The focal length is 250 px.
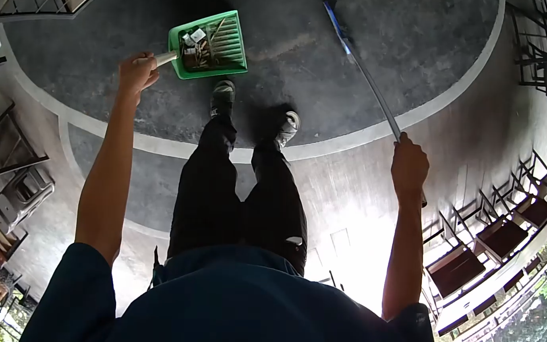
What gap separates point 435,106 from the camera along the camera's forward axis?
4.031ft

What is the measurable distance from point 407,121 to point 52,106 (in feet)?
7.070

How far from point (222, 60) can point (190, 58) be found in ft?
0.492

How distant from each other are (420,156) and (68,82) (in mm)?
1589

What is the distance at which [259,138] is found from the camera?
3.805ft

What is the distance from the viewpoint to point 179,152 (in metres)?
1.232

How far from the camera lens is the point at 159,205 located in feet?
5.325

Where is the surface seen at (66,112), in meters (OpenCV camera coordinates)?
(-1.245, -0.403, 1.078)

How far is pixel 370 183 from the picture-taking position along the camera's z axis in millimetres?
1845

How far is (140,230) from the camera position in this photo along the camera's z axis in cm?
174.3

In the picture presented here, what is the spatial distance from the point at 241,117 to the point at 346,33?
2.203 ft

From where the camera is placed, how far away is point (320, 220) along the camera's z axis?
6.429 feet

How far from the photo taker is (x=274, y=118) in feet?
3.806

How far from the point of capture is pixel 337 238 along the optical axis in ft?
6.874

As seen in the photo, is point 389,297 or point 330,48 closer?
point 389,297

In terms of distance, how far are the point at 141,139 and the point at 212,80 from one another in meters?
0.511

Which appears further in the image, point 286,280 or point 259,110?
point 259,110

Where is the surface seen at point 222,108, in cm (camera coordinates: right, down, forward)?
(-23.4, -29.4, 111.2)

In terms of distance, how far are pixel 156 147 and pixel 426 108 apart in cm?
157.3

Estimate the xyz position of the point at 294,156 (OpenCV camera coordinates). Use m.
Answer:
(0.118, -0.082, 1.342)
